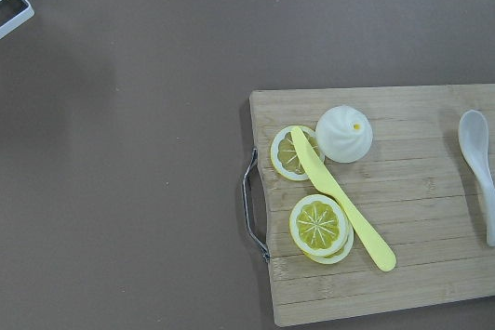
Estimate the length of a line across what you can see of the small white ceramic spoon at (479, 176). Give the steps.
True size: about 15.2 cm
Edge pixels: (469, 110), (490, 246)
Size in pixels = sqrt((490 - 469)^2 + (246 - 110)^2) = 138 px
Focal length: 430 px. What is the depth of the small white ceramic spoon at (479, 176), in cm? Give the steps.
Depth = focal length * true size / size in pixels = 430 * 15.2 / 138 = 47.4 cm
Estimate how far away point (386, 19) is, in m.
0.533
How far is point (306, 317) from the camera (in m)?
0.419
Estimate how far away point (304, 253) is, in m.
0.429
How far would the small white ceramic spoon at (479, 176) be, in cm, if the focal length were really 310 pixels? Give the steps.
Depth = focal length * true size / size in pixels = 310 * 15.2 / 138 = 34.1 cm
